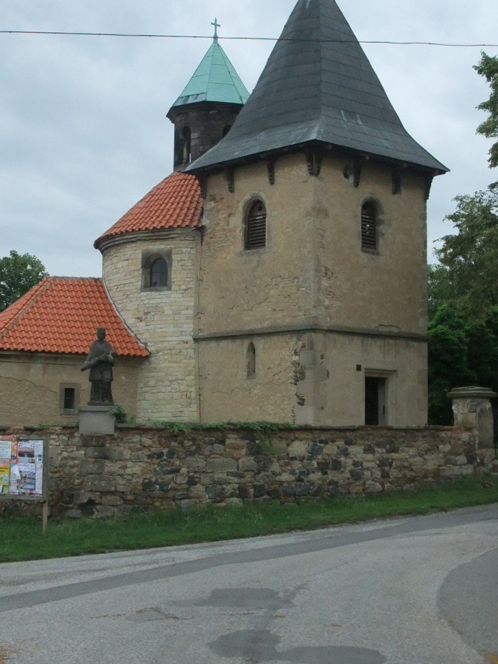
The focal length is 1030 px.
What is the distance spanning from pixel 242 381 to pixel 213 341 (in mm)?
1598

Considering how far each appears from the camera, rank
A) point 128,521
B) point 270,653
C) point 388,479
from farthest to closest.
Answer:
point 388,479 > point 128,521 > point 270,653

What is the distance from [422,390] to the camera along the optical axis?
26.4m

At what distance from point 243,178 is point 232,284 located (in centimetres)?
276

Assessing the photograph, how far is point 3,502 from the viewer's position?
19011 millimetres

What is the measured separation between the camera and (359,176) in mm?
25747

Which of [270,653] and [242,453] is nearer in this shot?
[270,653]

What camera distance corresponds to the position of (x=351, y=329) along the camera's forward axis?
24.8 m

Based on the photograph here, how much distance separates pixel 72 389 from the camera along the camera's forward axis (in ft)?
89.4

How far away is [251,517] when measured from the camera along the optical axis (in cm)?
1848

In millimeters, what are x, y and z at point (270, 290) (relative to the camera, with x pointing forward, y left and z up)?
(25220, -531, 1009)

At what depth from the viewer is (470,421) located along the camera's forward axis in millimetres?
23071

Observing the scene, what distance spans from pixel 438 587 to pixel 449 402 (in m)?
31.2

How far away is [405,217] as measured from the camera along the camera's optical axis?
26.8 meters

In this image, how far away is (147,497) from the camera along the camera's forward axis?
18.7 meters

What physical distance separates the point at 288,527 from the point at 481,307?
12.1 m

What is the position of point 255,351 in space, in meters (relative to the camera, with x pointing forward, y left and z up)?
(25.51, -0.15, -0.47)

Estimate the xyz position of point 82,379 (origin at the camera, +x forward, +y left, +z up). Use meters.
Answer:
(27.38, 4.43, -1.26)

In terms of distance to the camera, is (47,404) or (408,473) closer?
(408,473)

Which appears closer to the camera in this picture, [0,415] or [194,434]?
[194,434]

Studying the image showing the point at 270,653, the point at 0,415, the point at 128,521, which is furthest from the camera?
the point at 0,415

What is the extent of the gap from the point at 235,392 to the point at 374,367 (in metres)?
3.51

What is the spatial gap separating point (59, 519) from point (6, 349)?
28.6ft
